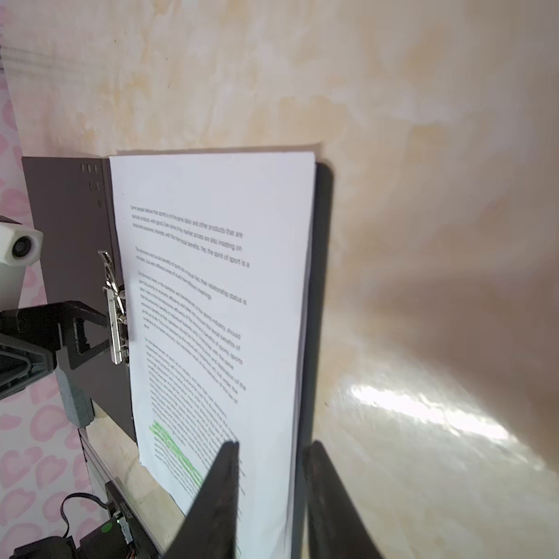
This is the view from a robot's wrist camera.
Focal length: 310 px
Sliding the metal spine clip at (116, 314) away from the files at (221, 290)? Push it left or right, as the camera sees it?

left

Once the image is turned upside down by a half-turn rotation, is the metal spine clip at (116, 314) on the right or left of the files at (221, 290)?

right

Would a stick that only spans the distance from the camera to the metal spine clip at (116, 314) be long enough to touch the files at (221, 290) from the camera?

yes

